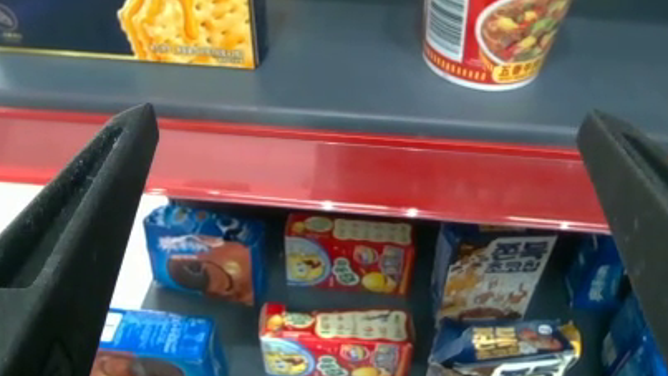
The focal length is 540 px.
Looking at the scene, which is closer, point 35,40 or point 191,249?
point 35,40

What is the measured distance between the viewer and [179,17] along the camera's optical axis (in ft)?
0.731

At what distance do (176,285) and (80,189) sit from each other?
501 millimetres

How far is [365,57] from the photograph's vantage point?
9.65 inches

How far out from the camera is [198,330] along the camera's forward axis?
464 mm

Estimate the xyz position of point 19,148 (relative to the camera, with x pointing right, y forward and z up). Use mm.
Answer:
(-134, 227, 17)

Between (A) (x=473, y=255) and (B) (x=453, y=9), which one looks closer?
(B) (x=453, y=9)

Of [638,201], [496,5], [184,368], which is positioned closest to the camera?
[638,201]

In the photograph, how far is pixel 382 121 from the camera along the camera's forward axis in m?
0.213

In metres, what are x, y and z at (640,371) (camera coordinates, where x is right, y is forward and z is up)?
(0.246, 0.445, -0.147)

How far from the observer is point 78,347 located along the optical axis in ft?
0.286

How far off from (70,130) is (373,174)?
0.127m

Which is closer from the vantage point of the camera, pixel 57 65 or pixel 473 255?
pixel 57 65

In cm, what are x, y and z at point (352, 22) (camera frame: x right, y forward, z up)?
(0.9, 27.0, 8.3)

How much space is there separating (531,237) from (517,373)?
4.84 inches

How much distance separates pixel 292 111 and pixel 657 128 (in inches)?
5.79

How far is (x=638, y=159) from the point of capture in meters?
0.110

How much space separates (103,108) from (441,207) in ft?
0.474

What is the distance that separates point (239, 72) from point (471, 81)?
0.100m

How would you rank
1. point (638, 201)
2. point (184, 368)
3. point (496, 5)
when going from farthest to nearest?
point (184, 368)
point (496, 5)
point (638, 201)

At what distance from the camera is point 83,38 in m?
0.235

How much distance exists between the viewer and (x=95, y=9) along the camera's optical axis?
0.737ft

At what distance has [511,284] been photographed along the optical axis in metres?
0.520
